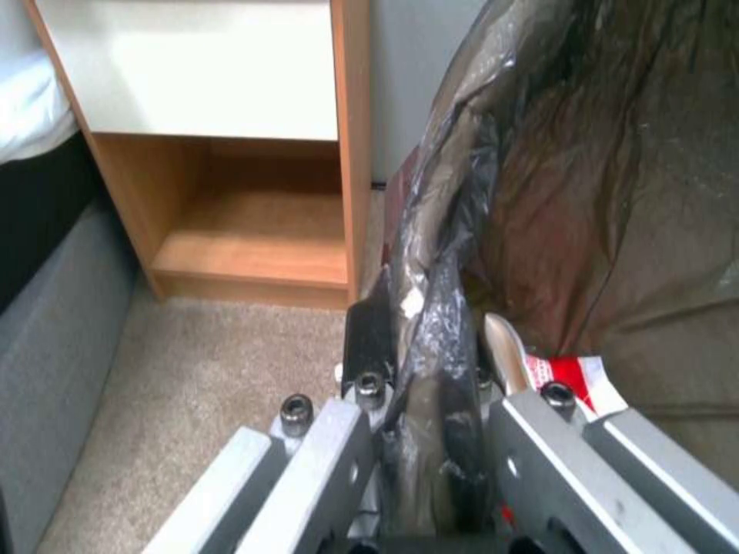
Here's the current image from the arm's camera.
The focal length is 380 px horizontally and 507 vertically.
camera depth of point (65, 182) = 565 millimetres.
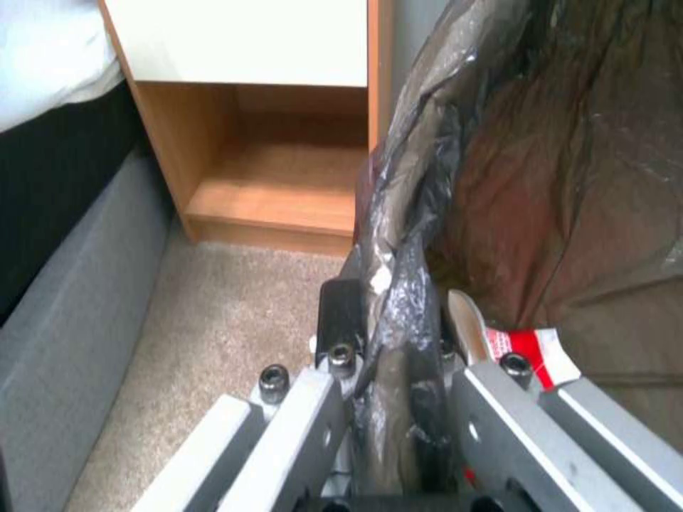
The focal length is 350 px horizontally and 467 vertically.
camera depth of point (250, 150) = 818 millimetres.
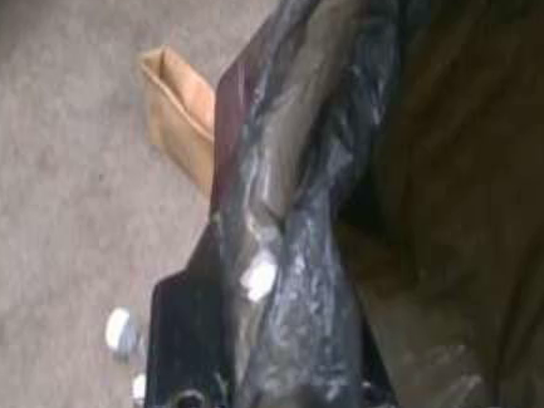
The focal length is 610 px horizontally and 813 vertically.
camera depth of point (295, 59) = 141 millimetres.
